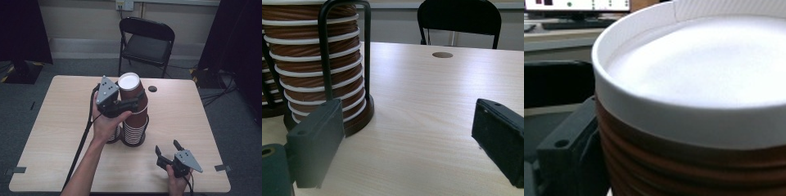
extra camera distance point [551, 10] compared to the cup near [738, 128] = 173.1 centimetres
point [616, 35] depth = 8.8 centimetres
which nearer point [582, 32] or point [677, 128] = Point [677, 128]
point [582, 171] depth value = 7.4 centimetres
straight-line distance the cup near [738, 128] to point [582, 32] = 159.9 centimetres
